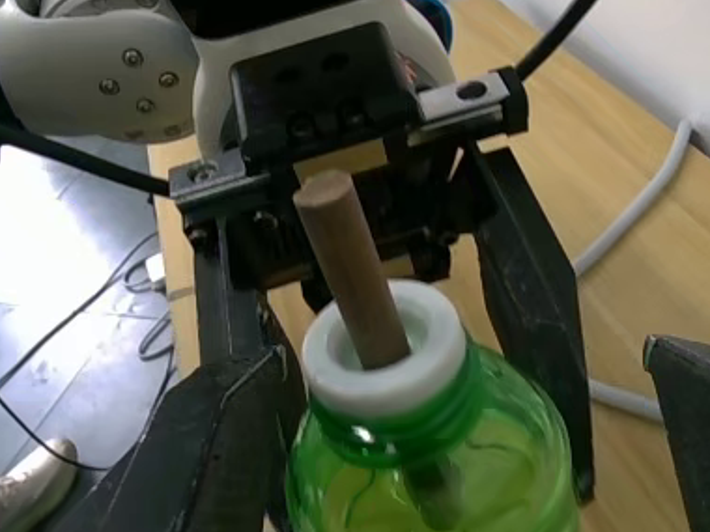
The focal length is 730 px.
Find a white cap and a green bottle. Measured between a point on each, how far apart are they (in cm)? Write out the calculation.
White cap: pixel (395, 391), depth ≈ 9.5 cm
Green bottle: pixel (428, 486), depth ≈ 10.2 cm
Gap across the image ≈ 1.5 cm
Depth gap = 10.2 − 9.5 = 0.7 cm
Straight-line distance = √(gap across the image² + depth gap²) = √(1.5² + 0.7²) = 1.7 cm
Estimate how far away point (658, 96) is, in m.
0.429
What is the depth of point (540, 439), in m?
0.106
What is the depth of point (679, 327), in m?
0.306
